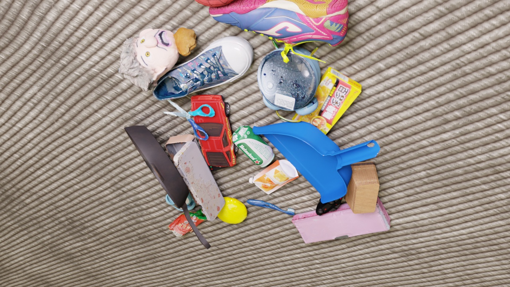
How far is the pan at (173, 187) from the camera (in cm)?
88.2
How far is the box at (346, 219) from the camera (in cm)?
92.2
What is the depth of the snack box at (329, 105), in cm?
74.1
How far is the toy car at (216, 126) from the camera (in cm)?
83.7
